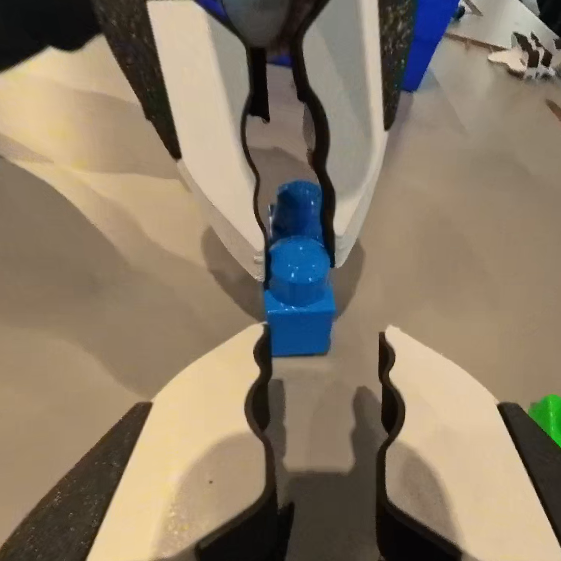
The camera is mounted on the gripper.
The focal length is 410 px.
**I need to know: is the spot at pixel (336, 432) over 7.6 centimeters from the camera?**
Yes.

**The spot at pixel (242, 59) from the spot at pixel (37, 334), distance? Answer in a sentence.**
It's about 15.0 centimeters.

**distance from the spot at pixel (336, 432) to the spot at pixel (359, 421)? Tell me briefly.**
About 1.4 centimeters.

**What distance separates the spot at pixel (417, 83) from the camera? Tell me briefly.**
Maybe 49.1 centimeters.

